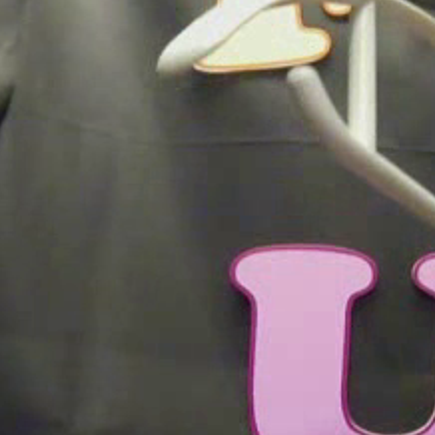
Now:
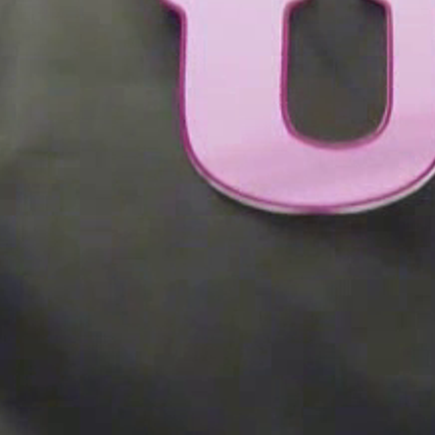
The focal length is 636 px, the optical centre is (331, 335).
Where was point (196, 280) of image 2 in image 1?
out of view
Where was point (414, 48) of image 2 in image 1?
out of view
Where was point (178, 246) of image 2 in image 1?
out of view
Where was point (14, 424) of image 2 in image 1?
out of view
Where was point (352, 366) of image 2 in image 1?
out of view
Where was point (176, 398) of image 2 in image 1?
out of view
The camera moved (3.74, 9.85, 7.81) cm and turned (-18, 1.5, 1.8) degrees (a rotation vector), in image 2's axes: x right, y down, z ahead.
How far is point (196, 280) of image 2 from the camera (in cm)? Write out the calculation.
Match in image 1: out of view, so can't triangulate
Depth ≈ 52.5 cm
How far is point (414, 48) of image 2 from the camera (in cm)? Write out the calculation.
Match in image 1: out of view, so can't triangulate
Depth ≈ 50.7 cm
